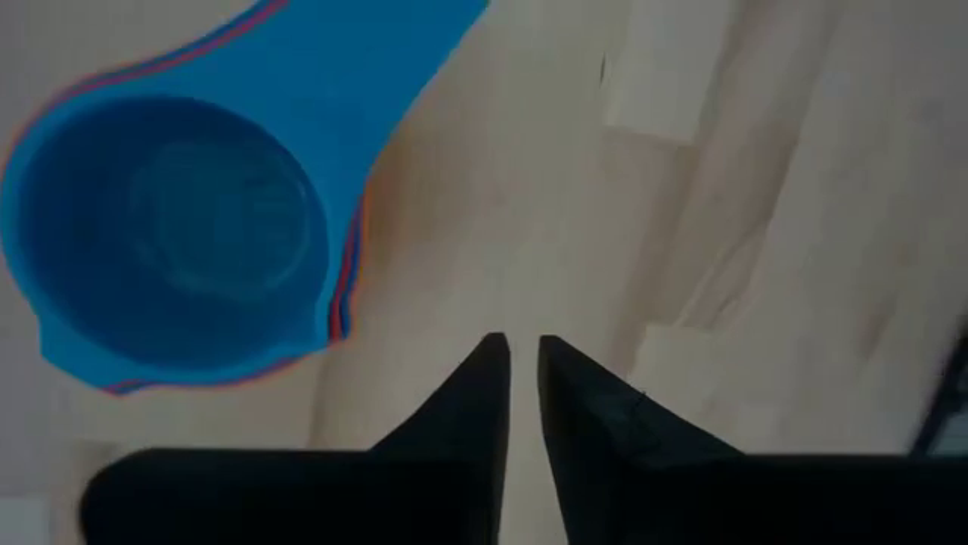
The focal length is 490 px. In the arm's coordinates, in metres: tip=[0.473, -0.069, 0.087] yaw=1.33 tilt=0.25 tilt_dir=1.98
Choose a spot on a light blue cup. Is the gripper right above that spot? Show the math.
Light blue cup: at (186, 173)
Spot straight below the gripper: (468, 280)
Error right in the picture ≈ -0.084 m
Error up in the picture ≈ 0.042 m
Picture right, in the arm's axes = (cos(yaw), sin(yaw)) = (cos(1.33), sin(1.33)) = (0.238, 0.971)
Picture up, in the arm's axes = (-sin(yaw), cos(yaw)) = (-0.971, 0.238)
Move = error right × picture right + error up × picture up = -0.084 × (0.238, 0.971) + 0.042 × (-0.971, 0.238) = (-0.061, -0.072) m
Target = tip + move = (0.473, -0.069) + (-0.061, -0.072) = (0.412, -0.141) m
Distance to move = √((-0.061)² + (-0.072)²) = 0.094 m
Lined up (within 0.02 m)? 0.094 ≥ 0.02, so no
